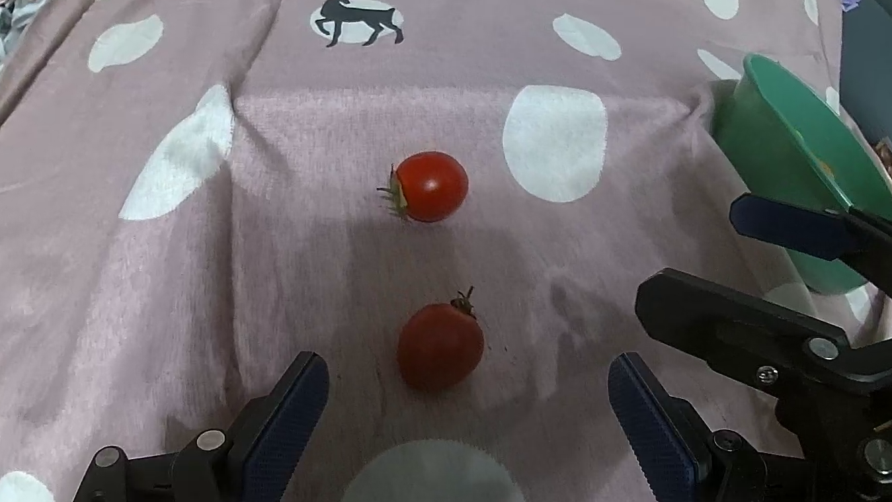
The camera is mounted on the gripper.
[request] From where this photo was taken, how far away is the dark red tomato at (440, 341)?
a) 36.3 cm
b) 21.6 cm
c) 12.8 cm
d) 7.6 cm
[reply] c)
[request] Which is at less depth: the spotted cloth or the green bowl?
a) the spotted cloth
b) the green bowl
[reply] a)
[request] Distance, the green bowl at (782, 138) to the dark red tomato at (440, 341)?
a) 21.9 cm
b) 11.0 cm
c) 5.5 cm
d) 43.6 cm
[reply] a)
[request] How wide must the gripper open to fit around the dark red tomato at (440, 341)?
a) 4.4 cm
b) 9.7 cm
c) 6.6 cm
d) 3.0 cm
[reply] d)
